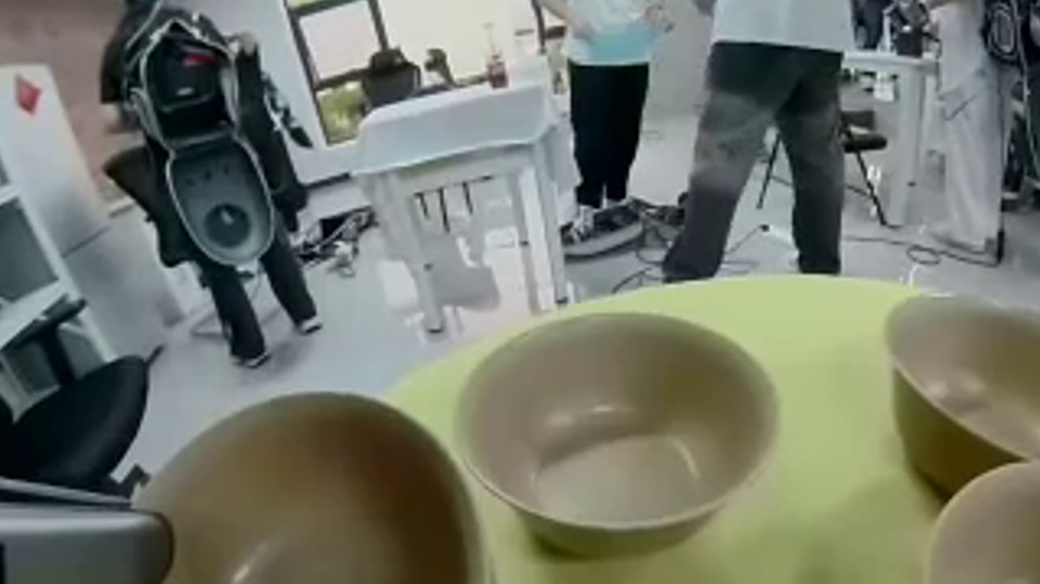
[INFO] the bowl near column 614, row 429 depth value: 21.1cm
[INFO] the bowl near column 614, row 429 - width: 10.7cm
